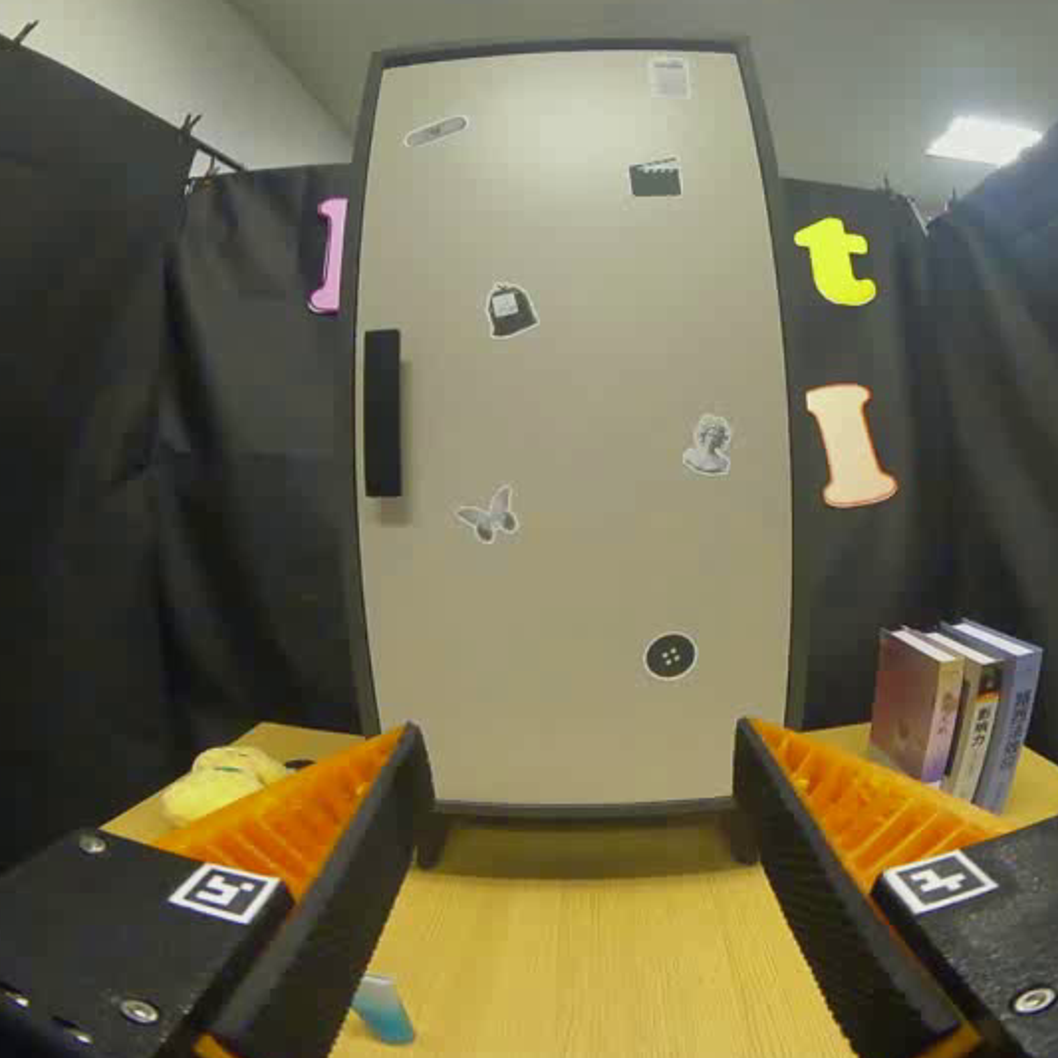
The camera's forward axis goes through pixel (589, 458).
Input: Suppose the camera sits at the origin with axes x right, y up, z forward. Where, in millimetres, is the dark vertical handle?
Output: (-155, 39, 475)
